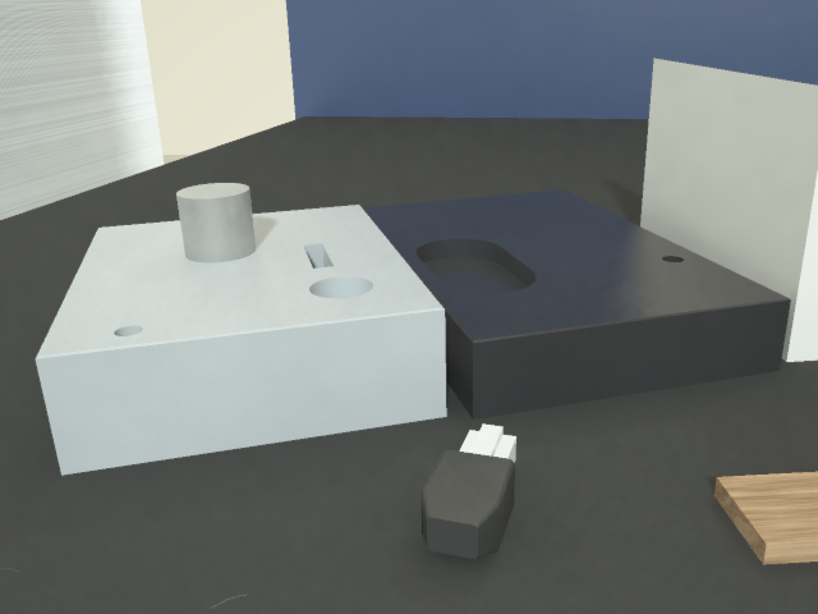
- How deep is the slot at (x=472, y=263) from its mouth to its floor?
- 0.3 inches
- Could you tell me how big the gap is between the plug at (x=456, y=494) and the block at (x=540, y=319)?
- 0.9 inches
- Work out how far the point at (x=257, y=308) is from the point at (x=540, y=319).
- 3.1 inches
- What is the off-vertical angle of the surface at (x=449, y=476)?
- 90°
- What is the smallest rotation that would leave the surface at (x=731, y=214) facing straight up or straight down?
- 90°
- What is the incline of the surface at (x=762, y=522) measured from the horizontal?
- 0°
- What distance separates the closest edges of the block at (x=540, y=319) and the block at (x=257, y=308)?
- 0.2 inches
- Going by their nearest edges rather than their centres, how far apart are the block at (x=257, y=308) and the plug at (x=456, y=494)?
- 1.0 inches
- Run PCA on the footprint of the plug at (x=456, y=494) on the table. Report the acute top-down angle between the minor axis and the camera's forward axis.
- 72°
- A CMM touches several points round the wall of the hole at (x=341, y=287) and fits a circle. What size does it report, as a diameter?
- 0.7 inches
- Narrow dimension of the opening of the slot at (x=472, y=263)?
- 1.3 inches
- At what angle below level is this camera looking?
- 21°
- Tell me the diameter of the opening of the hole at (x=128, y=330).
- 0.3 inches
